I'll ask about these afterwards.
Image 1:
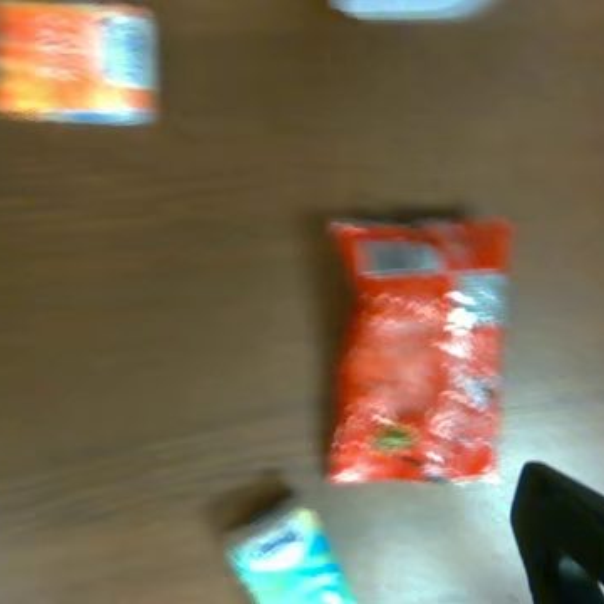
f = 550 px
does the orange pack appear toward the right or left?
Left

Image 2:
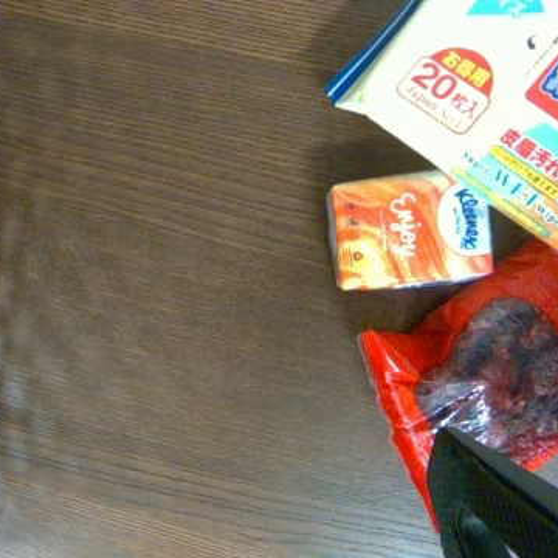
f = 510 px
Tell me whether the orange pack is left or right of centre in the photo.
Right

